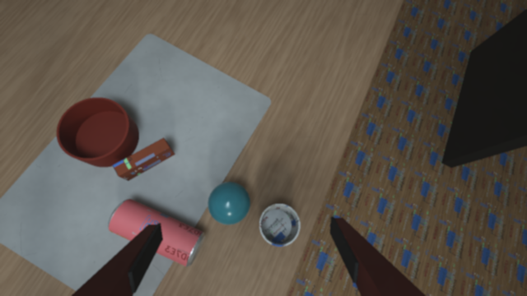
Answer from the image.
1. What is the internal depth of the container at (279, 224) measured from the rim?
~3.9 centimetres
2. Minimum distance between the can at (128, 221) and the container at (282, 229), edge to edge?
~8.4 centimetres
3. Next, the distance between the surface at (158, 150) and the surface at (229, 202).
~14.5 centimetres
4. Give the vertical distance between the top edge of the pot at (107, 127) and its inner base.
~4.4 centimetres
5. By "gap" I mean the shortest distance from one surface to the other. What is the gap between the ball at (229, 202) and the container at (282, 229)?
~2.1 centimetres
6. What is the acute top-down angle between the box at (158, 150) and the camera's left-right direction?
~34 degrees
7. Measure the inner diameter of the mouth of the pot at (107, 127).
~10.0 centimetres
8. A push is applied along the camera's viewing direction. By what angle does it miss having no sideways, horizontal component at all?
~18 degrees
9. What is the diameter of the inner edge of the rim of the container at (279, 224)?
~5.9 centimetres
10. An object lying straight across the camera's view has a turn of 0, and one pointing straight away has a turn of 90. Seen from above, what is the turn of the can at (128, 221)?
~23 degrees
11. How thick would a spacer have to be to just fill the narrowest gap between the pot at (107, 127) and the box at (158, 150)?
~1.4 centimetres
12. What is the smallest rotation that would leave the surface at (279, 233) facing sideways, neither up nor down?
~90 degrees
